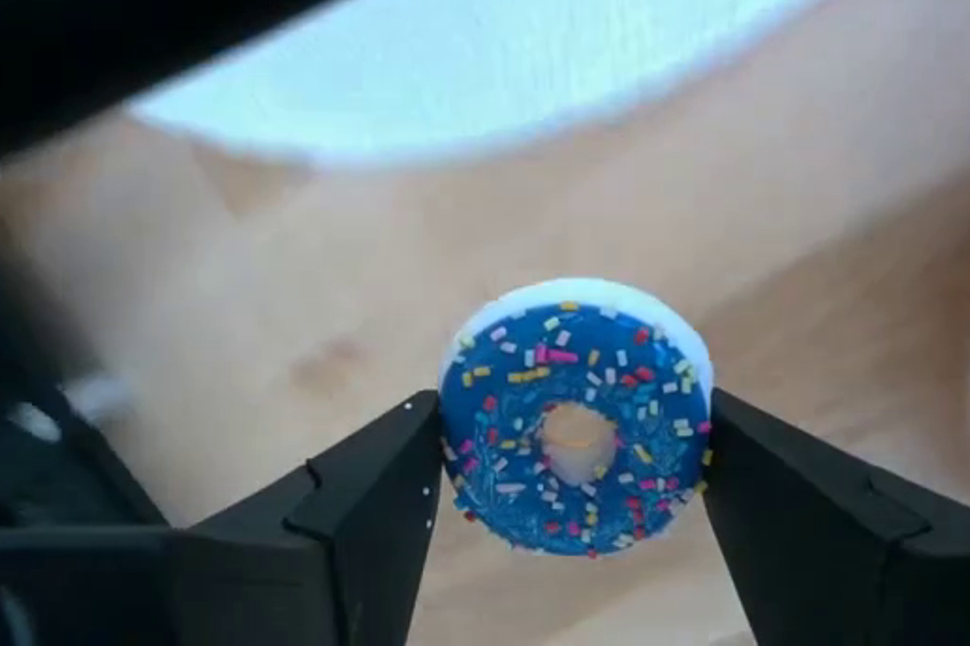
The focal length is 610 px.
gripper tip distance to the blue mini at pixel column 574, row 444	0.013 meters
